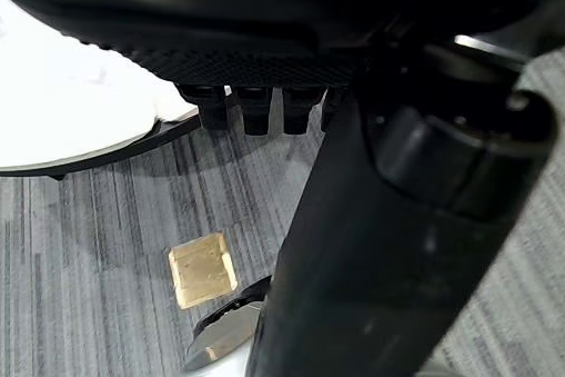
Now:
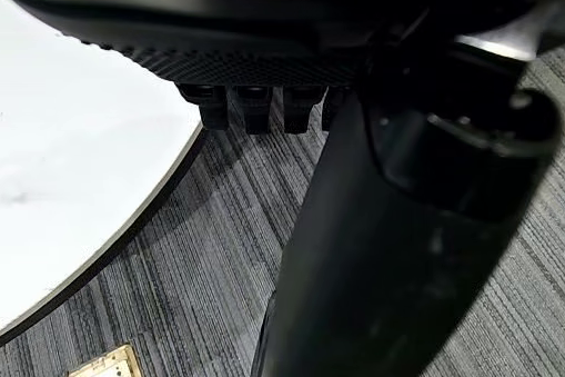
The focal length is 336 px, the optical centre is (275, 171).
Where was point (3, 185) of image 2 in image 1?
hidden
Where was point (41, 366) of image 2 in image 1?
[149, 241]
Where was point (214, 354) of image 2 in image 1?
hidden
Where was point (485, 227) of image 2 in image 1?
on the gripper
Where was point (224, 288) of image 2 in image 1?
hidden
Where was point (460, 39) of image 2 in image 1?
on the gripper
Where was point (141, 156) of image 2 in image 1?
hidden
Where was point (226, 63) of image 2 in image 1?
on the gripper
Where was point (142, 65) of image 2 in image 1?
on the gripper
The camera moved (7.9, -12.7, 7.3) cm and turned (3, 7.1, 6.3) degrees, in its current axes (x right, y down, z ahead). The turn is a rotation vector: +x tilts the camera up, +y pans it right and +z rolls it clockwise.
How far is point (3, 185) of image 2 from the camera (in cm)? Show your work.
In image 1: hidden, so can't triangulate
Depth by eye ≈ 27.5 cm
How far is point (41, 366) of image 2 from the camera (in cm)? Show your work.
In image 1: (149, 241)
Lens distortion: small
Without the rotation = (149, 241) rotated by (-3, -7.1, -6.3) degrees = (107, 281)
Disparity in y = 281 - 366 = -85 px
Pixels from centre = 281 - 171 = 110 px
Depth = (focal length · move down - pixels from centre · move ahead) / disparity = (336 · (-12.7) - 110 · 7.3) / (-85) = (-4267.2 - 803) / (-85) = -5070.2 / (-85) = 59.6 cm
